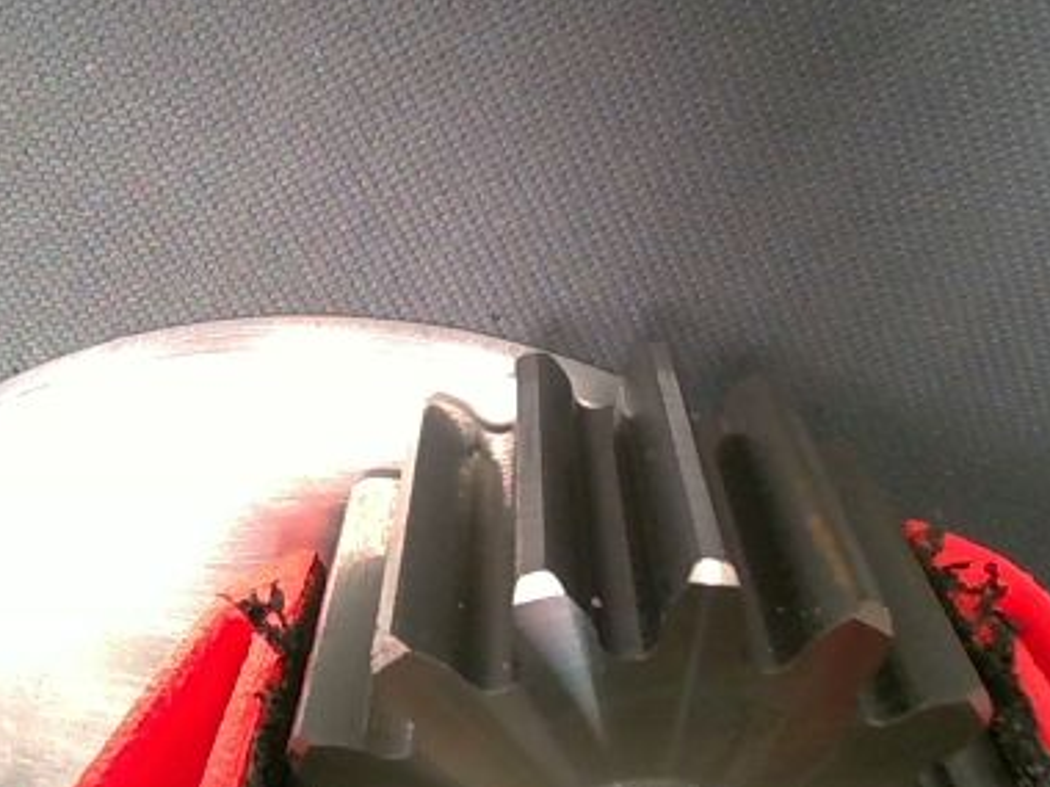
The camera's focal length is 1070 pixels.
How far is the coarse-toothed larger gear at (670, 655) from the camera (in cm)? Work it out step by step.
Physical span ≈ 4.5 cm
Opposite edges: (313, 655), (965, 655)
Apparent span = 965 − 313 = 652 px
Distance = focal length × physical span / apparent span = 1070 × 4.5 / 652 = 7.4 cm
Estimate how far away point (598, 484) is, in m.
0.084
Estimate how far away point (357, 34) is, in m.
0.088
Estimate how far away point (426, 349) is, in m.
0.094
